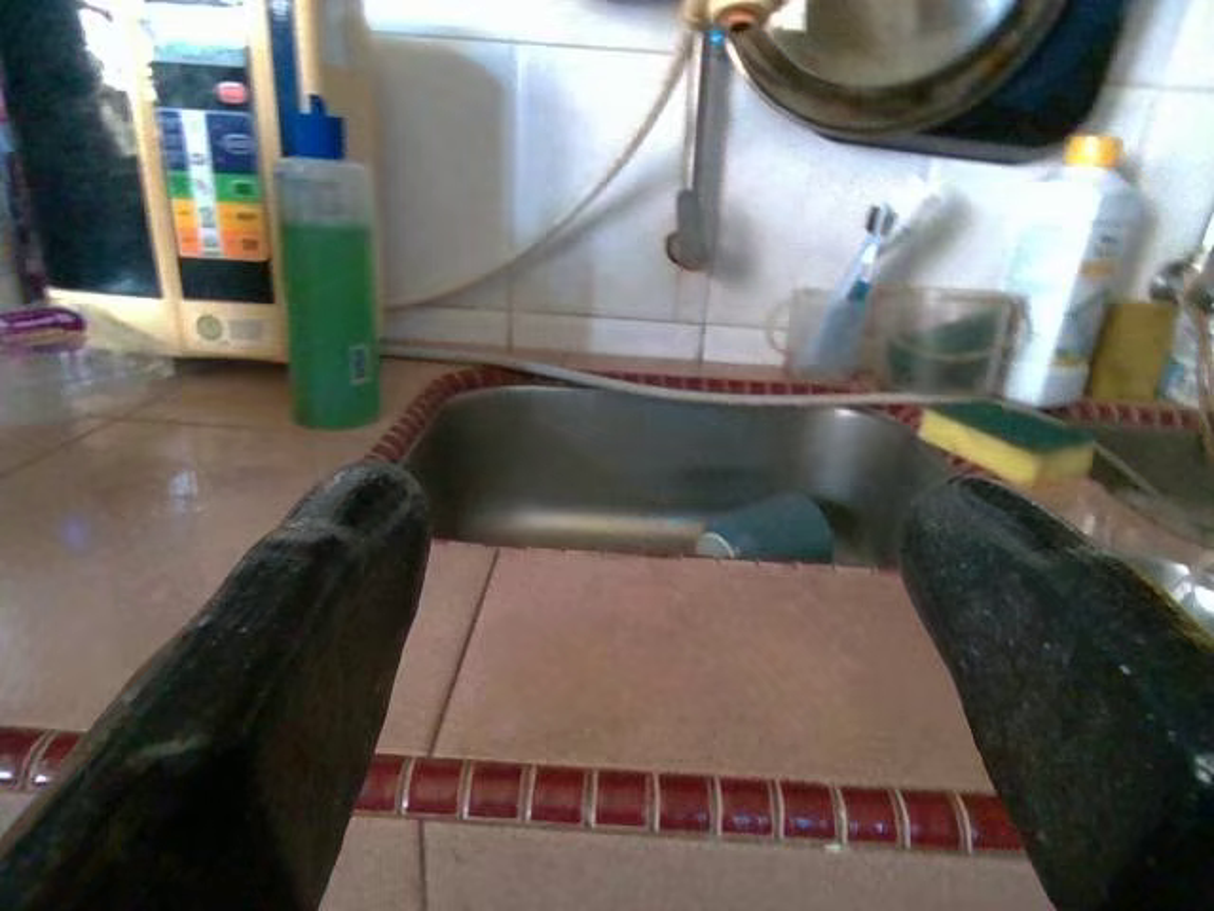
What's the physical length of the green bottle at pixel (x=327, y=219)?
About 202 mm
